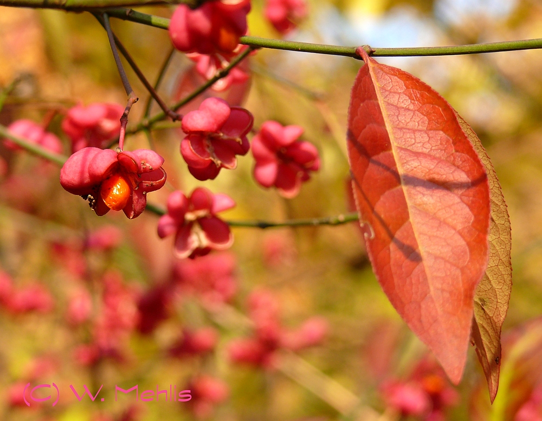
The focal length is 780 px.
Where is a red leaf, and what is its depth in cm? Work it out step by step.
Position in the image: (418, 206)
Opposite edges: (361, 49), (459, 379)
Span in the image = sqrt((459 - 361)^2 + (379 - 49)^2) = 344 px
Real span: about 5.5 cm
Distance = focal length * real span / span in the image = 780 * 5.5 / 344 = 12.5 cm
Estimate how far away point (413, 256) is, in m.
0.120
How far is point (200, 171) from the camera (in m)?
0.144
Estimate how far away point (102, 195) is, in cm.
13.2
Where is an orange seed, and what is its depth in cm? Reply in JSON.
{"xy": [115, 192], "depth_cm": 13.1}
